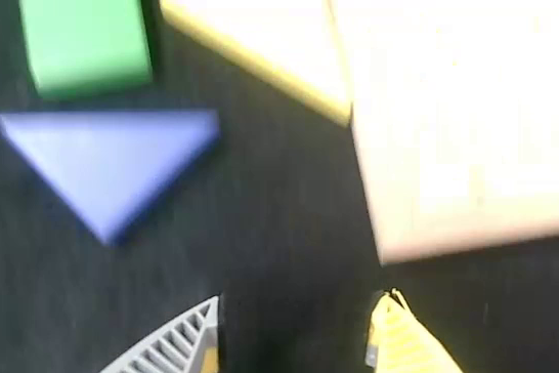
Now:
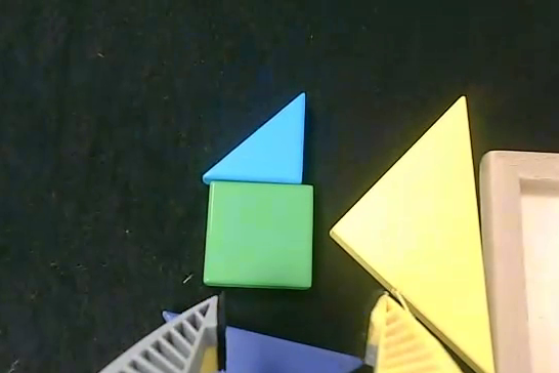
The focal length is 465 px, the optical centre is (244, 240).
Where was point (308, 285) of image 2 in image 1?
[148, 70]
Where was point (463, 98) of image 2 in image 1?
out of view
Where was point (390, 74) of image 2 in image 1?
out of view
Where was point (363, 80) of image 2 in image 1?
out of view
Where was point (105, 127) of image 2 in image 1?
out of view
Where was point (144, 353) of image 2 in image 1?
on the gripper
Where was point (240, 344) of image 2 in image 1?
[90, 139]
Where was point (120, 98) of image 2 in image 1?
out of view
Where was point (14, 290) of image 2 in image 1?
out of view
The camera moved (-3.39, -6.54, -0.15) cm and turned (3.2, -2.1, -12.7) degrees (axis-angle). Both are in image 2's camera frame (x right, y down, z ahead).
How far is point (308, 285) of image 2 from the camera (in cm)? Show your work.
Match in image 1: (148, 70)
Lens distortion: small
Without the rotation = (148, 70) rotated by (-3.2, 2.1, 12.7) degrees = (203, 85)
Shift in y = 85 - 285 = -200 px
Pixels from centre = 85 - 240 = -155 px
Depth = (focal length × move down - pixels from centre × move ahead) / shift = (465 × (-6.54) - (-155) × (-0.15)) / (-200) = (-3041.1 - 23.25) / (-200) = -3064.35 / (-200) = 15.3 cm
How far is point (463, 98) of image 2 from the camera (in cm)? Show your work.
Match in image 1: out of view, so can't triangulate
Depth by eye ≈ 16.5 cm
